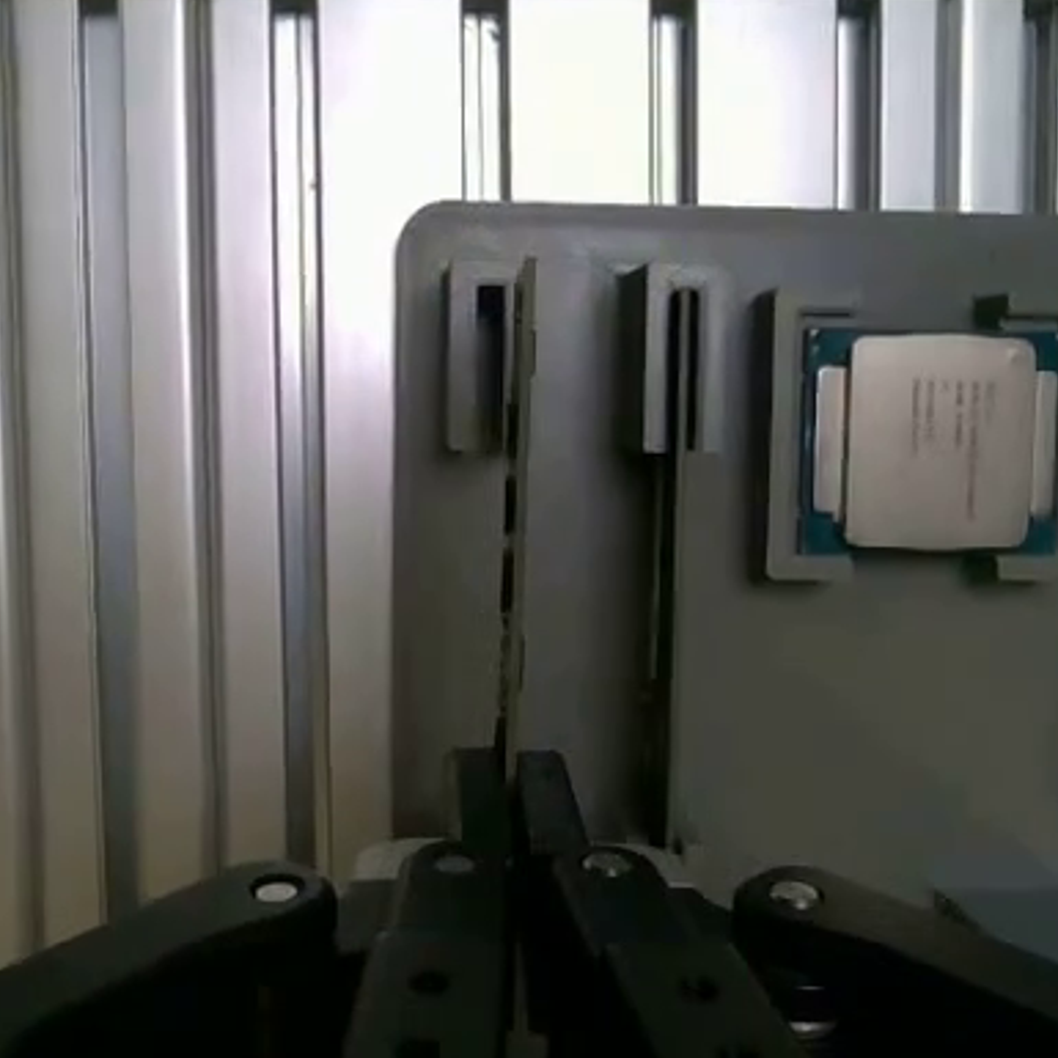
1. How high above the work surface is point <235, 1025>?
It's 13.4 centimetres up.
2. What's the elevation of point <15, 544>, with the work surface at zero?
Its height is 0.0 centimetres.
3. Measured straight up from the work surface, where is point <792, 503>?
Its height is 1.8 centimetres.
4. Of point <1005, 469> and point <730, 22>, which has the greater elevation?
It's point <1005, 469>.
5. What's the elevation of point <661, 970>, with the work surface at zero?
Its height is 14.5 centimetres.
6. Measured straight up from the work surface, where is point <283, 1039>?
It's 13.1 centimetres up.
